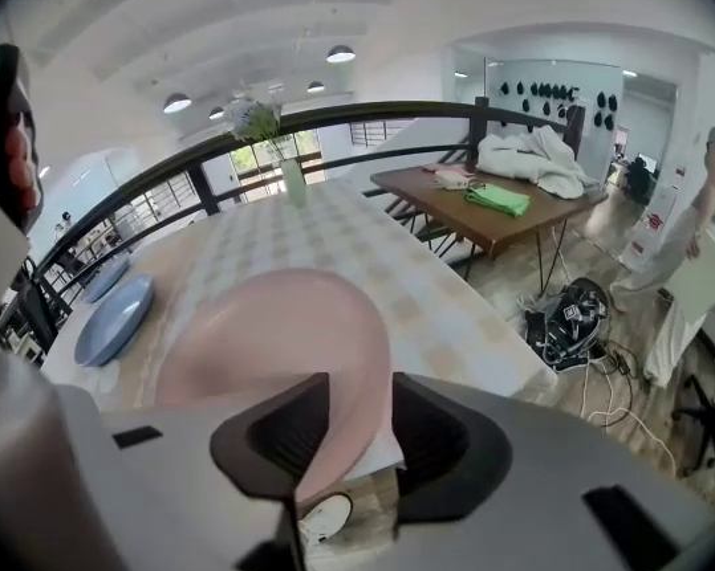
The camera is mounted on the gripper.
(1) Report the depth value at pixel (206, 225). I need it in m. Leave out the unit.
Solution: 0.565
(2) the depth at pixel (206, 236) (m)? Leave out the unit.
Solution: 0.495
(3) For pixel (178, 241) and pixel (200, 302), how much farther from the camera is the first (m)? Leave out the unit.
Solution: 0.232
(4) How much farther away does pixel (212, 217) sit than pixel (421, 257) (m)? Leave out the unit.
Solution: 0.329
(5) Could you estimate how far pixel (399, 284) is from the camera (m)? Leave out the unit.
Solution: 0.255
